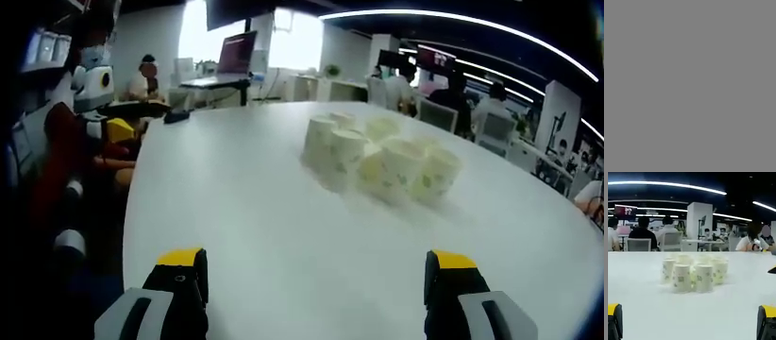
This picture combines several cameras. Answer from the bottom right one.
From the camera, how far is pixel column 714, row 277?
approx. 17.6 in

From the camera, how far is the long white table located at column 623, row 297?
approx. 12.2 in

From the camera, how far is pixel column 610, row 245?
approx. 70.8 in

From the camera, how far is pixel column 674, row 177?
approx. 121.6 in

